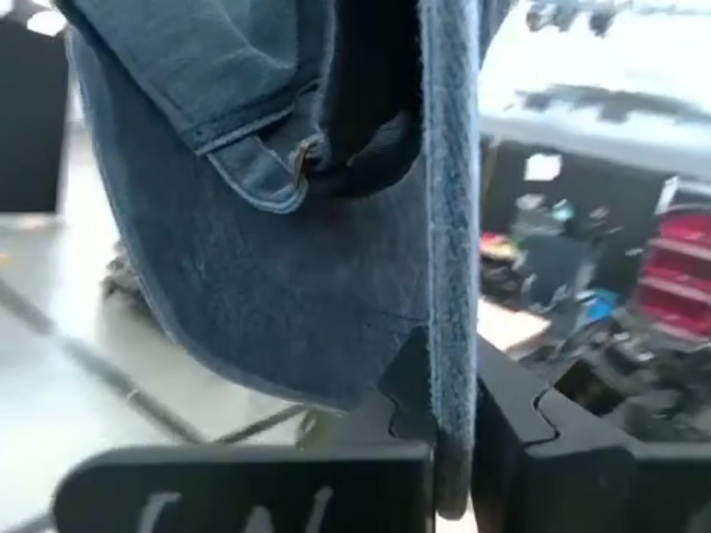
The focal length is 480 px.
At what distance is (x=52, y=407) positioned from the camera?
7.459 feet

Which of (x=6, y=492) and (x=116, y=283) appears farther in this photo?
(x=116, y=283)

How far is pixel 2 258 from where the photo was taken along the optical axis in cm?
383.7

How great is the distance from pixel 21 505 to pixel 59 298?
6.361ft

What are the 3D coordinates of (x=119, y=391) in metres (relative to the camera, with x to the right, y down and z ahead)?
(-1.169, 0.625, 2.500)

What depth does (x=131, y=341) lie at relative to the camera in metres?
3.015

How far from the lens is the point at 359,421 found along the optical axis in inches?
2.56

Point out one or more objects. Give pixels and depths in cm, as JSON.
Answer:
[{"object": "denim hat", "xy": [448, 348], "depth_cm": 7.2}]

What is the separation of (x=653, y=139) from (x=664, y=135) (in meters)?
0.090

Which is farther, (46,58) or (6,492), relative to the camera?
(46,58)

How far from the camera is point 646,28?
360.9 centimetres

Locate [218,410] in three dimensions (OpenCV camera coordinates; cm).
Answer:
(-68.8, 73.3, 250.0)

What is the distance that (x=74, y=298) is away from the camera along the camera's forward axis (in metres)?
3.417

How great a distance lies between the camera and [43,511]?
1718 millimetres

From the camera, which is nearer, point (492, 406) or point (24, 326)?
point (492, 406)

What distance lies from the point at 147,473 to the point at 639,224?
4.690 meters

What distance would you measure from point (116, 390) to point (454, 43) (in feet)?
9.190

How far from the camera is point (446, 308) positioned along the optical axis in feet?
0.232
